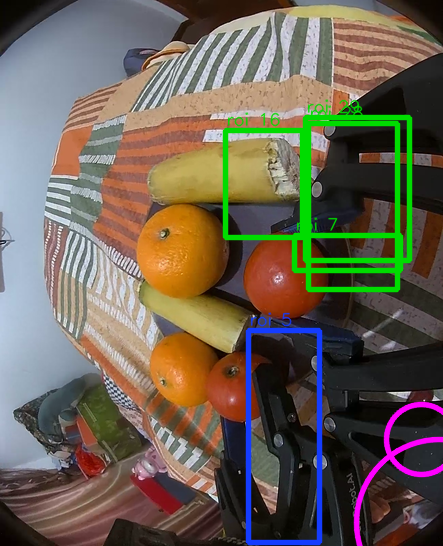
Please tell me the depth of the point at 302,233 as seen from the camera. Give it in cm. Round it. It's 10 cm away.
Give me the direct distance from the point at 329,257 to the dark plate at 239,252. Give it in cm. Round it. 7 cm or so.
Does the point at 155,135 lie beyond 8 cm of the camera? yes
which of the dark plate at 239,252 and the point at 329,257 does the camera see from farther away The dark plate at 239,252 is more distant.
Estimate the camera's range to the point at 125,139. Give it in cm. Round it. I'd estimate 23 cm.
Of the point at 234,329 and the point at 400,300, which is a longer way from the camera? Looks like the point at 234,329.
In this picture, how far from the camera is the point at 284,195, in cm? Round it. 9 cm from the camera.
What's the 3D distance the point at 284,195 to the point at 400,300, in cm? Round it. Just about 9 cm.
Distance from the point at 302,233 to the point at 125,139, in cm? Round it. Looks like 28 cm.
